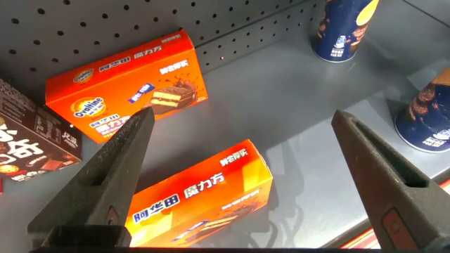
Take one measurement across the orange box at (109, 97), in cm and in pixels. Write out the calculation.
True span ≈ 17.0 cm
Endpoints: (61, 115), (198, 65)
Span in the image = √((198 - 61)² + (115 - 65)²) = 146 px
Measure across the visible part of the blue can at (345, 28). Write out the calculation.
True span ≈ 6.0 cm
Endpoints: (321, 20), (363, 34)
Span in the image = √((363 - 321)² + (34 - 20)²) = 44 px
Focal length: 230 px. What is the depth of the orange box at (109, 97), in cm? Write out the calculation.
Distance from the camera = focal length · true span / span in the image = 230 · 17.0 / 146 = 26.8 cm
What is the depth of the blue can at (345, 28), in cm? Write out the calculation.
Distance from the camera = focal length · true span / span in the image = 230 · 6.0 / 44 = 31.4 cm
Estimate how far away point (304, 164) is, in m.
0.286
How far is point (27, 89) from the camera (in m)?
0.268
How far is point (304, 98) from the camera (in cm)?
33.5
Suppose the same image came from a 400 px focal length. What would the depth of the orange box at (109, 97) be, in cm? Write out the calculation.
Distance from the camera = focal length · true span / span in the image = 400 · 17.0 / 146 = 46.6 cm
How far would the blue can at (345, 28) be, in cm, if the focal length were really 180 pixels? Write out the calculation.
Distance from the camera = focal length · true span / span in the image = 180 · 6.0 / 44 = 24.5 cm
